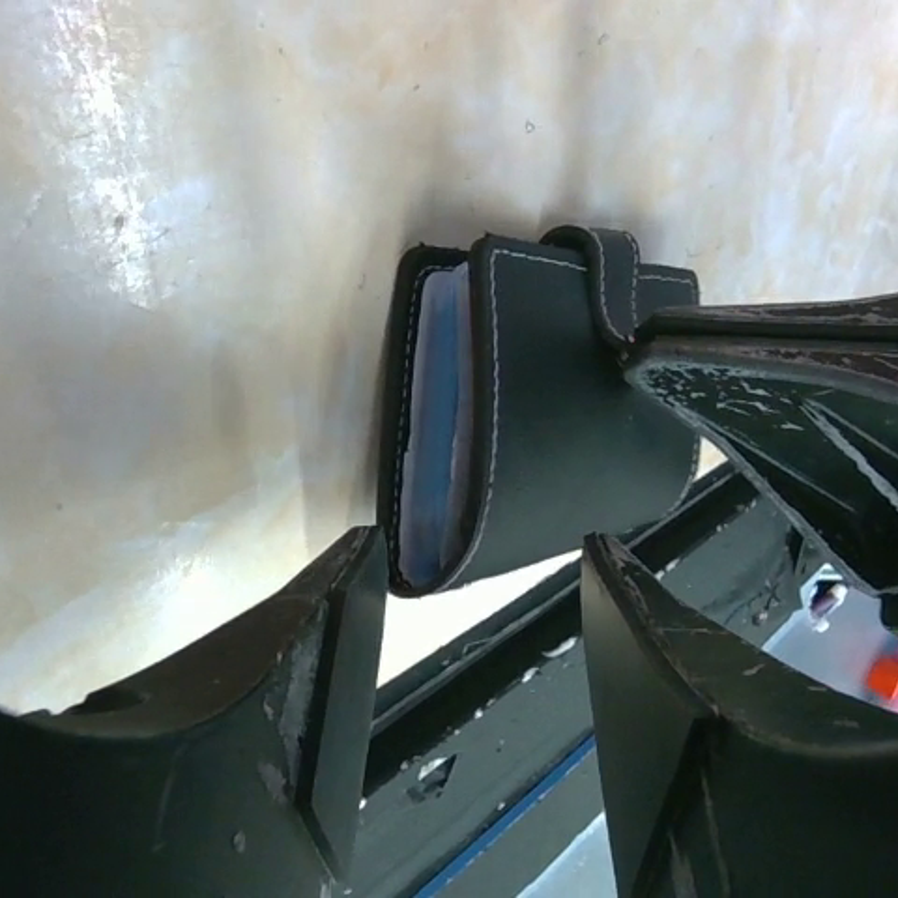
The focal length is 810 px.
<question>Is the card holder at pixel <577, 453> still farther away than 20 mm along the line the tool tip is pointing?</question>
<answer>Yes</answer>
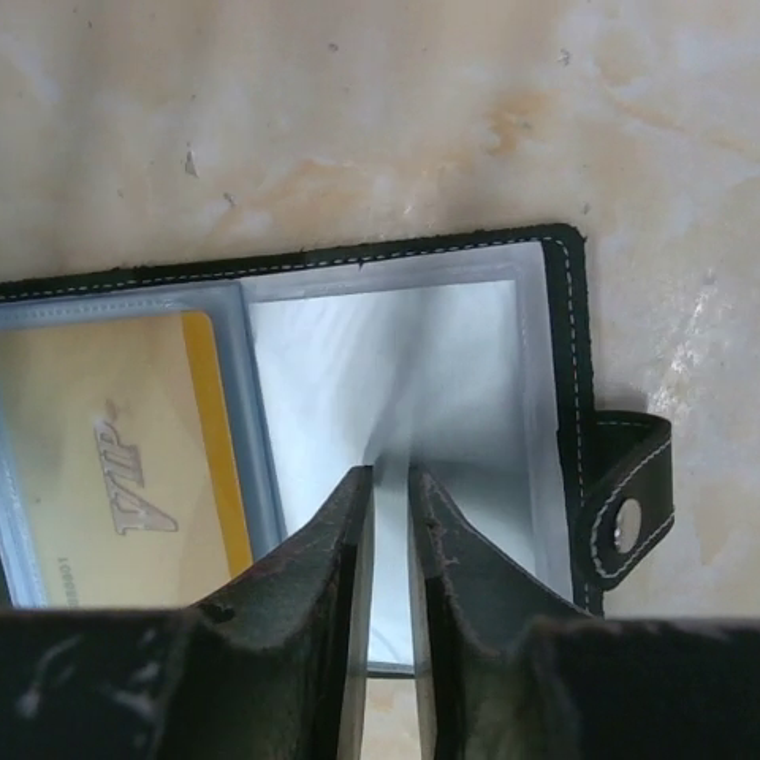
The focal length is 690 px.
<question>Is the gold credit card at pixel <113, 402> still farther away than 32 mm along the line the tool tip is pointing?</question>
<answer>No</answer>
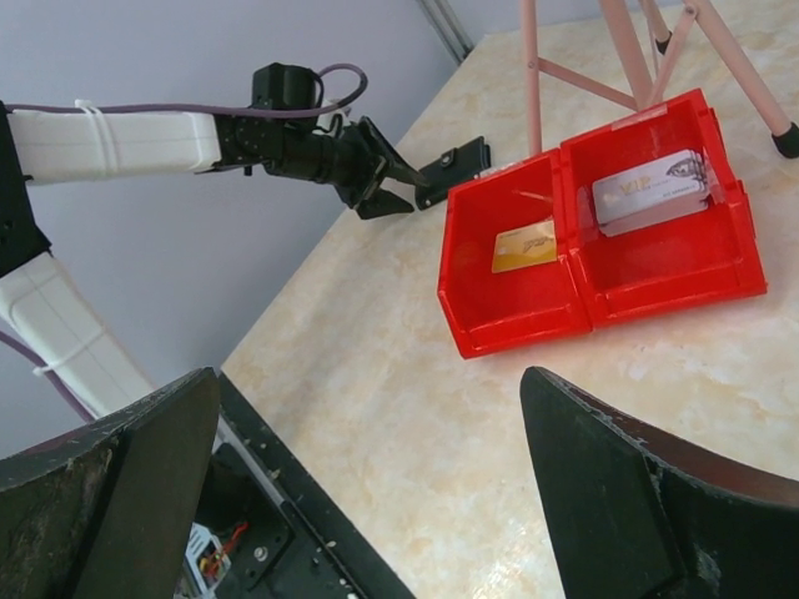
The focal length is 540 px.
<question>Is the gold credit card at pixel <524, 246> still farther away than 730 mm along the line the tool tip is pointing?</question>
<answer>No</answer>
